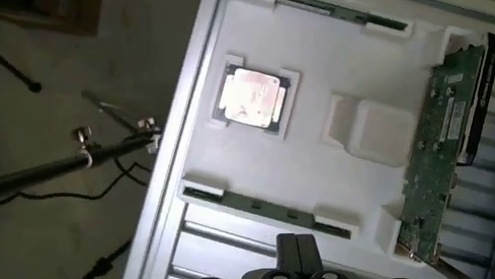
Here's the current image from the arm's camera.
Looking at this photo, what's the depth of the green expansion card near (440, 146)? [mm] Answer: The green expansion card near (440, 146) sits about 274 mm away.
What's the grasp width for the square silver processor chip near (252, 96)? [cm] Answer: Roughly 5.2 cm.
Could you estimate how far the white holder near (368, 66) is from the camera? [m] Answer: Maybe 0.329 m.
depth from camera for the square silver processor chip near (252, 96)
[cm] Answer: Estimated at 31.7 cm.
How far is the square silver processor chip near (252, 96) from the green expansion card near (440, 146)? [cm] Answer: My estimate is 14.2 cm.
